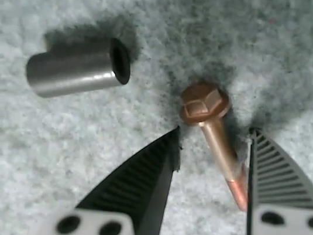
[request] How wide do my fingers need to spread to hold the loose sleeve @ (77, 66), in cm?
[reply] Width-wise, the loose sleeve @ (77, 66) comes in at 2.1 centimetres.
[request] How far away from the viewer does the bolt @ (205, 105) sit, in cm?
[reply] The bolt @ (205, 105) sits 11.3 centimetres from the camera.
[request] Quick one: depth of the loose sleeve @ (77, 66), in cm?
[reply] In this image, the depth of the loose sleeve @ (77, 66) is roughly 11.1 centimetres.
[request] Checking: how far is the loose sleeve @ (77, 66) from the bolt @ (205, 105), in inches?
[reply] distance from the loose sleeve @ (77, 66) to the bolt @ (205, 105) is roughly 2.2 inches
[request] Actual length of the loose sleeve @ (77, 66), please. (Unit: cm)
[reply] Based on the photo, the length of the loose sleeve @ (77, 66) is estimated at 4.4 centimetres.
